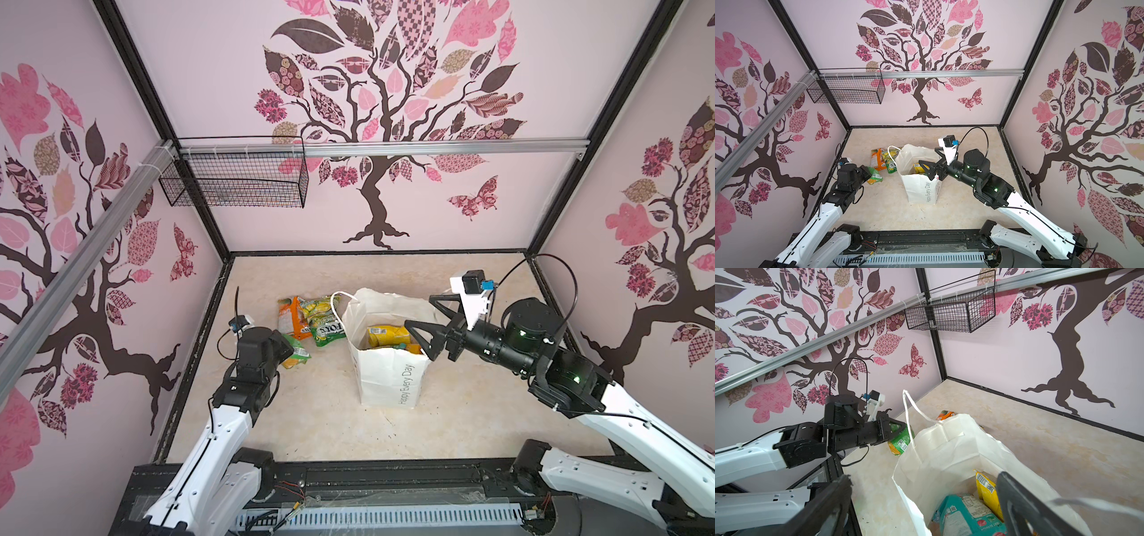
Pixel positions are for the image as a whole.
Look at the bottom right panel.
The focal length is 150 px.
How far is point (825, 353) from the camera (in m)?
0.60
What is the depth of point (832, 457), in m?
0.70
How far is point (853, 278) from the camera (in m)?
0.58
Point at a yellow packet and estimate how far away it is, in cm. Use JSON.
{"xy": [986, 491], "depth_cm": 34.8}
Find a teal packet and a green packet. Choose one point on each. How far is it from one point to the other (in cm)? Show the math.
Teal packet: at (966, 516), depth ≈ 32.4 cm
Green packet: at (900, 438), depth ≈ 46.5 cm
Gap in the image plane ≈ 20.1 cm
Depth gap = 46.5 - 32.4 = 14.1 cm
Straight-line distance = √(gap in the image plane² + depth gap²) = √(20.1² + 14.1²) = 24.6 cm
